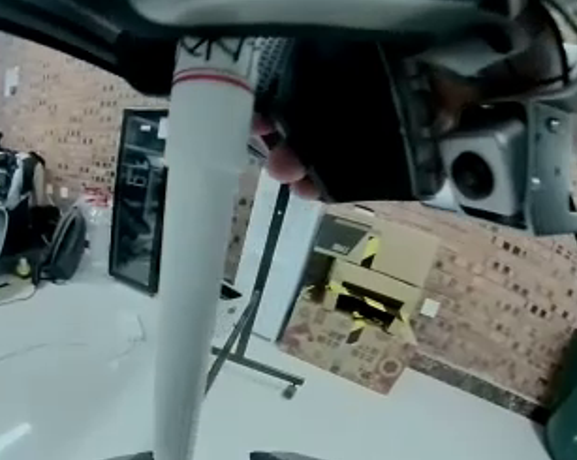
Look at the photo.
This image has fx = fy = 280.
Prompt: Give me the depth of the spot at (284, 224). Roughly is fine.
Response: 1.35 m

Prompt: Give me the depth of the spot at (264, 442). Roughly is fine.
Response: 0.78 m

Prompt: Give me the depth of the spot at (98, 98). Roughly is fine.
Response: 2.01 m

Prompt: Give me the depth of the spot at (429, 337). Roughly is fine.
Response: 1.64 m

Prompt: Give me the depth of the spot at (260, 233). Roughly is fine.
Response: 1.37 m

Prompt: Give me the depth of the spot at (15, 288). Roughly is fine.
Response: 1.02 m

